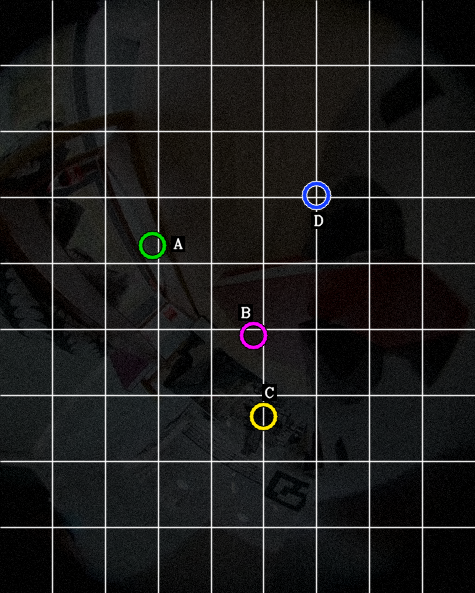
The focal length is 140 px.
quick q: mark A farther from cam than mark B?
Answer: yes
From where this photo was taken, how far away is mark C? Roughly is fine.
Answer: The camera is 2174 mm from mark C.
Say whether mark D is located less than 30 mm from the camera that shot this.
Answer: no
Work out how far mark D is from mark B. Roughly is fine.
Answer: I'd say 153 mm.
